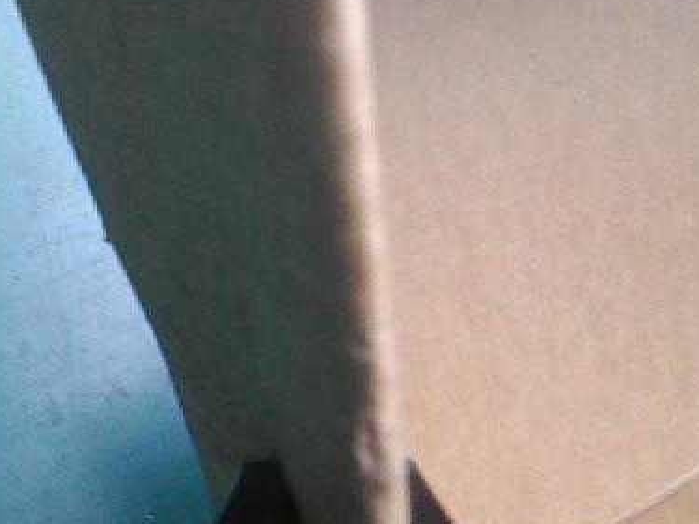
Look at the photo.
<question>Distance of pixel (84, 409) from the lens? Roughly is fine. Say it as you would aloud.</question>
<answer>Three hundred three millimetres</answer>
<question>How far away from the viewer does pixel (23, 215) sit? Roughly is fine. Say it as you would aloud.</question>
<answer>Three hundred twenty-two millimetres</answer>
<question>From the camera's viewpoint, is pixel (32, 288) closer in than pixel (315, 504)? True or false?</question>
<answer>False</answer>
